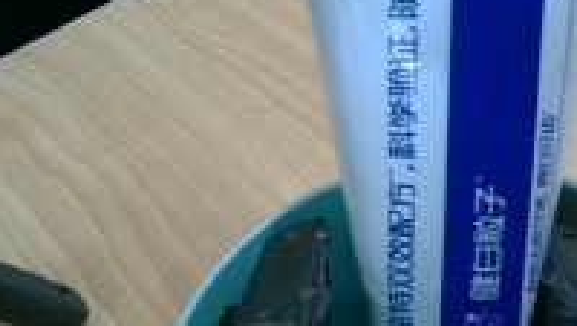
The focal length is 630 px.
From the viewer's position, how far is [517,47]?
0.208 ft

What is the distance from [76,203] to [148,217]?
0.135ft

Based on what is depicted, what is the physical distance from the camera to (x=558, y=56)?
6.4 centimetres

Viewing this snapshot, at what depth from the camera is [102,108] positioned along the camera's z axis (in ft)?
1.136

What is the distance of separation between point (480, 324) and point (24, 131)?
0.323m

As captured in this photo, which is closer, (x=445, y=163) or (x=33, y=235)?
(x=445, y=163)

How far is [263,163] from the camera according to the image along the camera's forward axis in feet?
0.925

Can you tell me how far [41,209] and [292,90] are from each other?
12.8 centimetres

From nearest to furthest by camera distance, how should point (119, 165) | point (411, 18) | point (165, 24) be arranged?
1. point (411, 18)
2. point (119, 165)
3. point (165, 24)

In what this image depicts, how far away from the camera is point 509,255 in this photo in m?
0.069

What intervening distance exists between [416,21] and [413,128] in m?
0.011

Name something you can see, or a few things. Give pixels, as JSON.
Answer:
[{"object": "cup", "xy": [235, 284]}]

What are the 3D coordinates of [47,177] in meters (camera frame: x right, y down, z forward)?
(-0.113, 0.008, 0.316)

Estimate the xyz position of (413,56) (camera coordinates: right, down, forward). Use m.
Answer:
(0.013, -0.011, 0.065)

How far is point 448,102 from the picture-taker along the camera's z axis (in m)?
0.066

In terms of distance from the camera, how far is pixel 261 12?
1.239ft

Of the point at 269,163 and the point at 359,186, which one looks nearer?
the point at 359,186

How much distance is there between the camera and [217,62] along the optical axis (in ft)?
1.150
